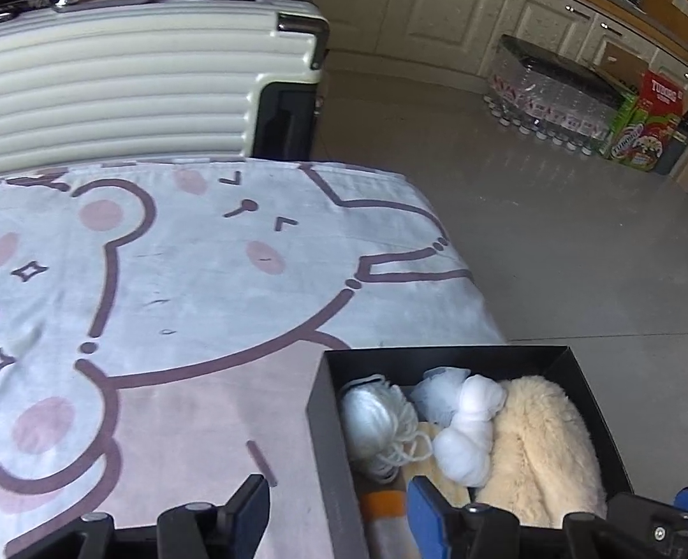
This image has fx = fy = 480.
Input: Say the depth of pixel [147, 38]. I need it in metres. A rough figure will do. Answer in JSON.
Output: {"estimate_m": 0.40}
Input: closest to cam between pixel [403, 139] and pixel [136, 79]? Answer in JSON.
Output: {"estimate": "pixel [136, 79]"}
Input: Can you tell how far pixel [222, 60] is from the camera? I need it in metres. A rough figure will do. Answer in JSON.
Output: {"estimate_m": 0.45}
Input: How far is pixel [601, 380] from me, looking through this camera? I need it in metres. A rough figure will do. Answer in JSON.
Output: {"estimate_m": 0.67}
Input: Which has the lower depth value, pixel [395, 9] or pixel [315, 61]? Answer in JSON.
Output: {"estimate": "pixel [315, 61]"}
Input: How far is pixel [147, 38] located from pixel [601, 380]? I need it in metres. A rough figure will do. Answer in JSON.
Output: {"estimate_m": 0.77}
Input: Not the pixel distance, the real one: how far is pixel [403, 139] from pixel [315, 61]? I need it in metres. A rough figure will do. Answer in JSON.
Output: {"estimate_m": 0.62}
